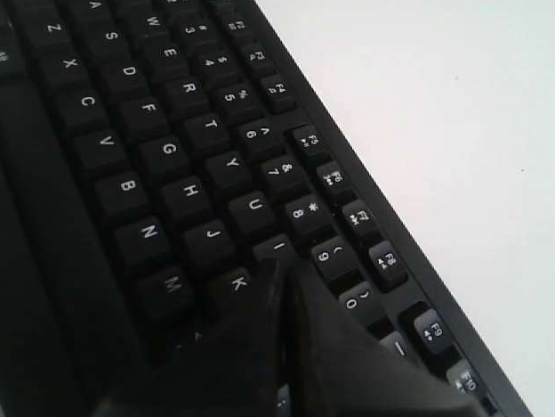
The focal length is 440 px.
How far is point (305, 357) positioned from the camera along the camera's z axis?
0.235 ft

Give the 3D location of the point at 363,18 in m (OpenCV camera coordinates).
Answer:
(0.053, -0.118, 0.269)

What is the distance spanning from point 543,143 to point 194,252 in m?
0.228

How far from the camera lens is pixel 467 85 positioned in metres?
0.269

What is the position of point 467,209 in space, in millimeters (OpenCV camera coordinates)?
(96, 1, 223)

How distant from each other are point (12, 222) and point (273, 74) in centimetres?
11.7

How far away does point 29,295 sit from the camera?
13.1cm

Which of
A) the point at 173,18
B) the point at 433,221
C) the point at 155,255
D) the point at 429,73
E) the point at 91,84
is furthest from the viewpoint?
the point at 429,73

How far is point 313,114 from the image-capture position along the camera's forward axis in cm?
19.1

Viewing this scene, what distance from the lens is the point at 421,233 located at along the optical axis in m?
0.209

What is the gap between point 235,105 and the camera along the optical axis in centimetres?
17.8

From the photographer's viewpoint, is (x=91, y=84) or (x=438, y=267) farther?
(x=438, y=267)

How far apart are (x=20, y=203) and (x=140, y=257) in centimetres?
4.2

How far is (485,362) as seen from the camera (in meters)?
0.161

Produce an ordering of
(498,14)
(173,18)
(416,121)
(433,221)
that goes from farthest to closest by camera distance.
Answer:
(498,14)
(416,121)
(433,221)
(173,18)

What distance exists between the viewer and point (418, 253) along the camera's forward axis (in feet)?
0.569

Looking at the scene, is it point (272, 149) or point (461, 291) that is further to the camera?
point (461, 291)

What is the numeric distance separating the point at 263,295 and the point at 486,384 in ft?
0.353

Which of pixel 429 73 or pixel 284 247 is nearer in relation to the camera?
pixel 284 247

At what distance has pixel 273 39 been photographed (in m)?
0.204

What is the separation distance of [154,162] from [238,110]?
0.042 meters

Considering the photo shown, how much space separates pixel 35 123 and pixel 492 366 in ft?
0.600

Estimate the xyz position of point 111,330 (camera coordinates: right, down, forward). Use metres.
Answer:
(-0.048, 0.035, 0.131)
